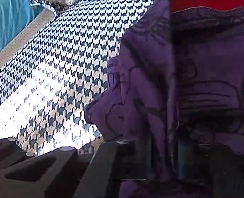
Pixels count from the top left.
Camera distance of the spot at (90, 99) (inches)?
15.1

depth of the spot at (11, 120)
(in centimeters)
46.4

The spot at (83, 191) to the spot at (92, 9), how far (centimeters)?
61.5

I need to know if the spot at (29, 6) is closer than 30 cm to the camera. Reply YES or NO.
NO

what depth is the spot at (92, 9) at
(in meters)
0.629

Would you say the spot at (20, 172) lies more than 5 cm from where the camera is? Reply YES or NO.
YES

